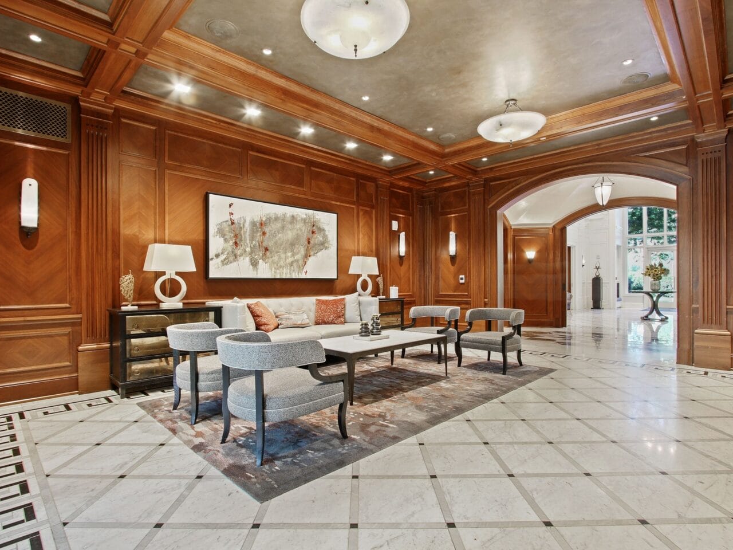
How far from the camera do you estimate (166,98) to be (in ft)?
15.3

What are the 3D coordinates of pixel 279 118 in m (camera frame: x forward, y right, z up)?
(5.28, -1.18, 2.11)

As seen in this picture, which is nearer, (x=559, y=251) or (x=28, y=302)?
(x=28, y=302)

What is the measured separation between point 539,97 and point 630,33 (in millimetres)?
1343

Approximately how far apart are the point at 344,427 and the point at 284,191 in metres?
4.24

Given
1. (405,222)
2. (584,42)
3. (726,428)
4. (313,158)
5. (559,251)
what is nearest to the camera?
(726,428)

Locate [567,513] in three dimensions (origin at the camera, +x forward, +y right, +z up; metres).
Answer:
(2.05, 1.04, -1.23)

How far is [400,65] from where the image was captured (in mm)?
4176

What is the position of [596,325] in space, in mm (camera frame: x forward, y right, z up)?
(10528, 6118, -1346)

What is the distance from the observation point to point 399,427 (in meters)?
3.23

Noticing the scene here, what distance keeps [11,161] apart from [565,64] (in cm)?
579

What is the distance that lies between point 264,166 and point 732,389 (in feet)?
21.3

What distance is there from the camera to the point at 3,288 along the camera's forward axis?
386 cm

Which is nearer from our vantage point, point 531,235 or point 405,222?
point 405,222

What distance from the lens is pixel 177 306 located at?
4579 mm

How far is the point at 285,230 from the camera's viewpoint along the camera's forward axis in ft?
20.1

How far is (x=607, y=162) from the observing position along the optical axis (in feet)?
21.0

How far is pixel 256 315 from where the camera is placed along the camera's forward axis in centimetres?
517

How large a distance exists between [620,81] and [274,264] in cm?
503

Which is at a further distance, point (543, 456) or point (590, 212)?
point (590, 212)

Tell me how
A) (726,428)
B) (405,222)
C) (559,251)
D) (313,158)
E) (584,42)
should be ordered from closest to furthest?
(726,428) < (584,42) < (313,158) < (405,222) < (559,251)

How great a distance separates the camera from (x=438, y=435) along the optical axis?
121 inches

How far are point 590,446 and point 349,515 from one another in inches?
75.0
